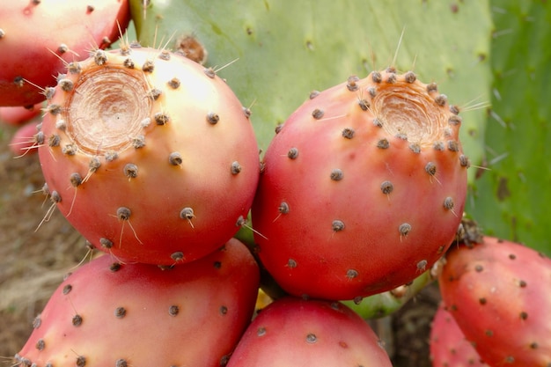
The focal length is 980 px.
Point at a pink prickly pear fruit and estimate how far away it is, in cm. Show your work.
Pixel: (361, 188)
Opposite edges: (287, 290), (435, 84)
Span in pixels = √((435 - 287)² + (290 - 84)²) = 254 px
True span ≈ 6.1 cm
Distance = focal length · true span / span in pixels = 980 · 6.1 / 254 = 23.5 cm
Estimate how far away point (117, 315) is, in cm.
24.4
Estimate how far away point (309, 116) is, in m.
0.244
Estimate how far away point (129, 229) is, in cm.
22.3
